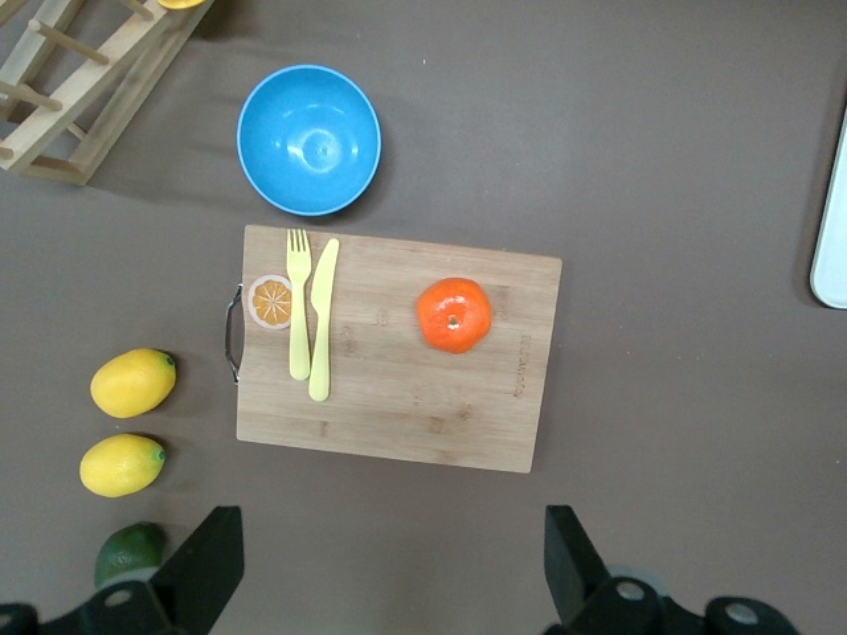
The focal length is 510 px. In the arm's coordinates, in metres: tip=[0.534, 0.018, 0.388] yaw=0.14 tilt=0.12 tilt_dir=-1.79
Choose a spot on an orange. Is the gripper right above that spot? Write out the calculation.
Orange: at (454, 310)
Spot straight below the gripper: (431, 319)
Error right in the picture: about 0.022 m
Error up in the picture: about 0.009 m
Picture right, in the arm's axes = (cos(yaw), sin(yaw)) = (cos(0.14), sin(0.14)) = (0.990, 0.140)
Picture up, in the arm's axes = (-sin(yaw), cos(yaw)) = (-0.140, 0.990)
Move = error right * picture right + error up * picture up = 0.022 * (0.990, 0.140) + 0.009 * (-0.140, 0.990) = (0.021, 0.012) m
New position = tip + move = (0.534, 0.018) + (0.021, 0.012) = (0.555, 0.030) m
Distance to move = sqrt(0.021^2 + 0.012^2) = 0.024 m
Lined up (within 0.02 m)? 0.024 >= 0.02, so no
